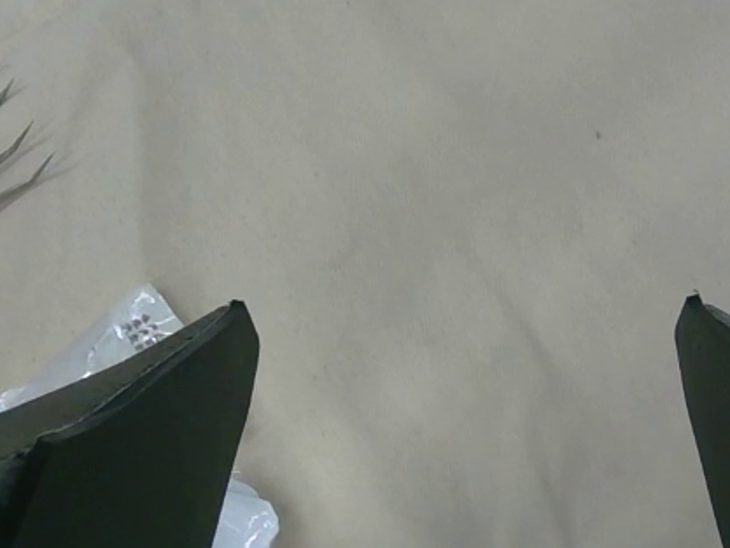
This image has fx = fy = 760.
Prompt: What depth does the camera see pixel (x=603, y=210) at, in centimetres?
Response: 27.0 cm

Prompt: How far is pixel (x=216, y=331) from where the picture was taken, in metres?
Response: 0.132 m

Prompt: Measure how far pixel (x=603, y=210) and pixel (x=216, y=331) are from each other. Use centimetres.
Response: 18.1 cm

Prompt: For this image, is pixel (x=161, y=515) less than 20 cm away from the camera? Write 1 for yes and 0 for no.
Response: 1

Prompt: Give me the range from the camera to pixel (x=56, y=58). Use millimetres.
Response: 287 mm

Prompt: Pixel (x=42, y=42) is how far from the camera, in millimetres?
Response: 288 mm

